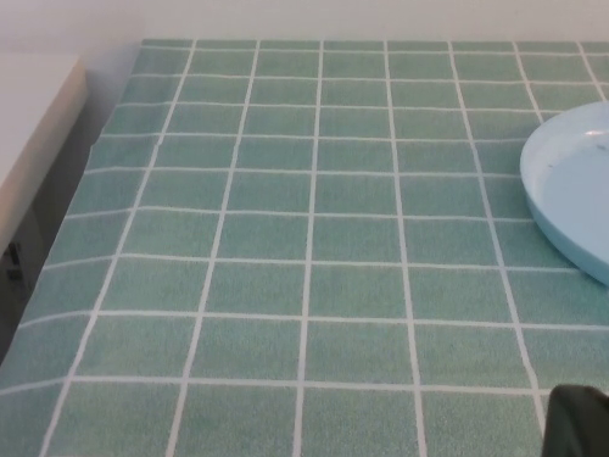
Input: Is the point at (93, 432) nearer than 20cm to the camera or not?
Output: nope
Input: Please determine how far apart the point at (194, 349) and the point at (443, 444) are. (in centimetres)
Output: Roughly 12.2cm in a straight line.
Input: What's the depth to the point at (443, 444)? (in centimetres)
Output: The camera is 31.4cm from the point at (443, 444).
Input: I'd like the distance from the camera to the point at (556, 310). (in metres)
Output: 0.378m or so.
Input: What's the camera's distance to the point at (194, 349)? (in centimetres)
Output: 34.9cm from the camera.
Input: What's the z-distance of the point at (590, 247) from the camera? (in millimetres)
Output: It's 403mm away.
